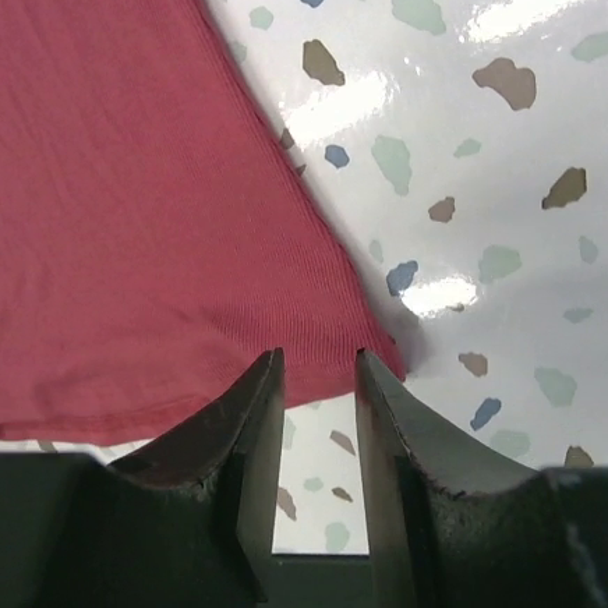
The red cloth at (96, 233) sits 16.7 centimeters from the gripper's fingertips.
